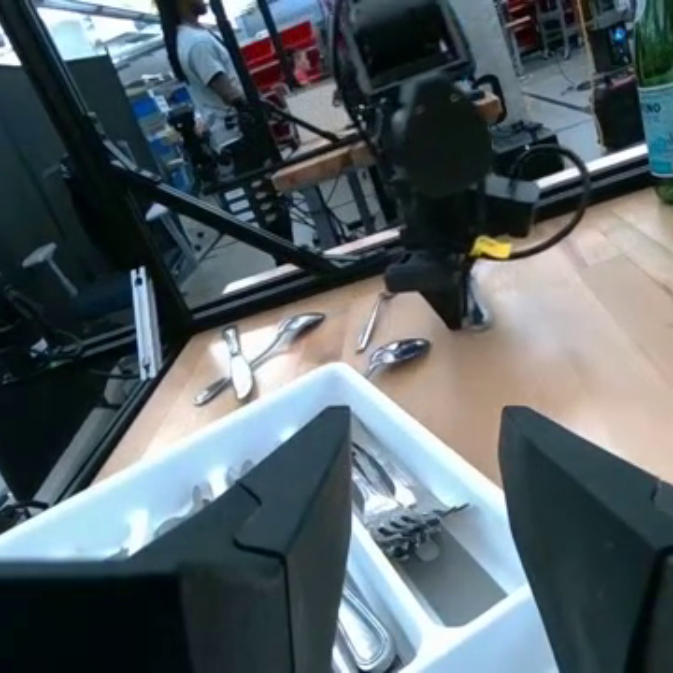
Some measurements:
**Question:** After turning this image 90 degrees to the left, is the white plastic divided tray seen at (453,604) in the top or bottom half?
**Answer:** Top.

**Question:** If a printed copy of the photo were rotated by 180 degrees twice, where would the white plastic divided tray seen at (453,604) be, left or right?
**Answer:** Right.

